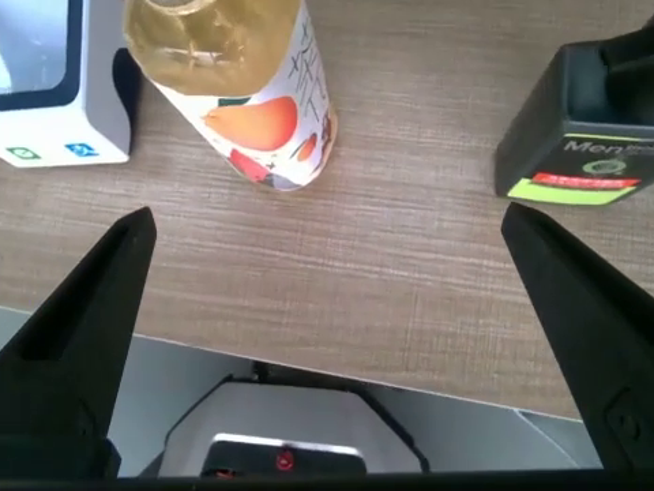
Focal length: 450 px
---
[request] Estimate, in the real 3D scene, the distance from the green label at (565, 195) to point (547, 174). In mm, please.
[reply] 31
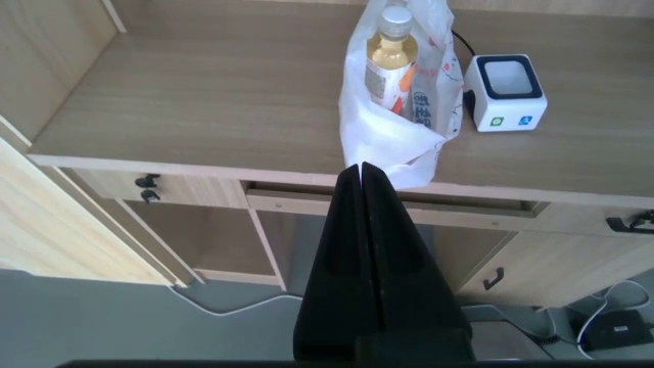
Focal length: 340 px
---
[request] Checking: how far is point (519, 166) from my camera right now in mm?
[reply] 503
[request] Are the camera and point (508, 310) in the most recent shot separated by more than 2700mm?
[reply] no
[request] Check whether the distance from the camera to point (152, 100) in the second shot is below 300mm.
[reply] no
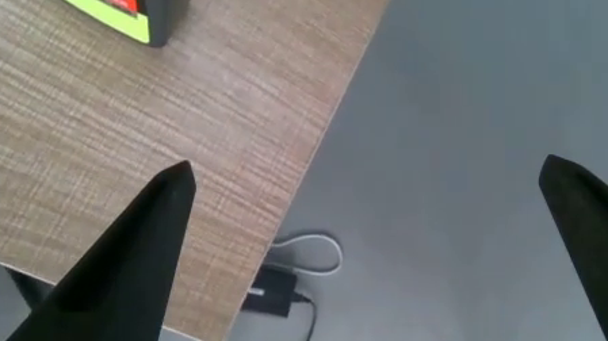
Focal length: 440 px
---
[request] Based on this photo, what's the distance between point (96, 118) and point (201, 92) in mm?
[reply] 50
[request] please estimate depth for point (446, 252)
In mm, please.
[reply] 1094
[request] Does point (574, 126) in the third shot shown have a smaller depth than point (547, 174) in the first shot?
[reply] no
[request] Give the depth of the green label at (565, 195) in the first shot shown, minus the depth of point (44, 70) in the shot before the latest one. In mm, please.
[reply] -300
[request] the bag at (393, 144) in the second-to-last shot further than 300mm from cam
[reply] yes
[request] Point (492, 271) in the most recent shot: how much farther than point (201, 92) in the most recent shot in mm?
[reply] 896
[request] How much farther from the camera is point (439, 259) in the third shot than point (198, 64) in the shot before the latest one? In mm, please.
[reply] 443
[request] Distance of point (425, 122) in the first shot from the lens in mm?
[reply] 293
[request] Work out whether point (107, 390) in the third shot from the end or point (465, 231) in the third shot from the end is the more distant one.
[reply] point (465, 231) in the third shot from the end
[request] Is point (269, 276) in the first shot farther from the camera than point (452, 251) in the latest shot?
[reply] no
